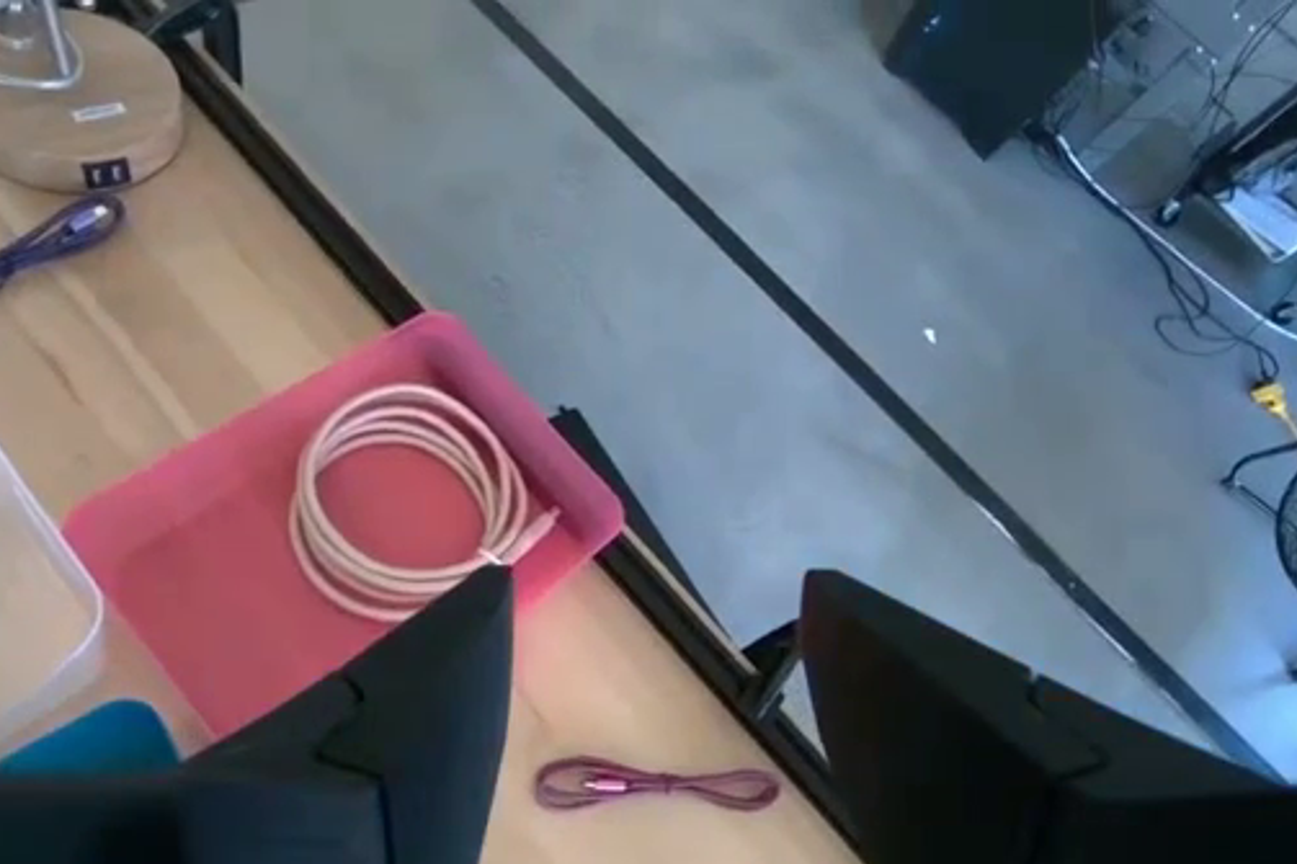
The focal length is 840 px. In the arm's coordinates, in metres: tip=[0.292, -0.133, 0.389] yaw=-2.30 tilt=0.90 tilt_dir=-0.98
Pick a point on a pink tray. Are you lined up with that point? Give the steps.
Pink tray: pixel (207, 594)
Going straight down, the gripper lands at: (385, 842)
Error right in the image: about -0.115 m
Error up in the image: about 0.126 m
Image right, in the arm's axes = (cos(yaw), sin(yaw)) = (cos(-2.30), sin(-2.30)) = (-0.666, -0.746)
Image up, in the arm's axes = (-sin(yaw), cos(yaw)) = (0.746, -0.666)
Move = error right * image right + error up * image up = -0.115 * (-0.666, -0.746) + 0.126 * (0.746, -0.666) = (0.171, 0.002) m
Target = tip + move = (0.292, -0.133) + (0.171, 0.002) = (0.463, -0.131) m
Distance to move = sqrt(0.171^2 + 0.002^2) = 0.171 m
Lined up (within 0.02 m)? 0.171 >= 0.02, so no
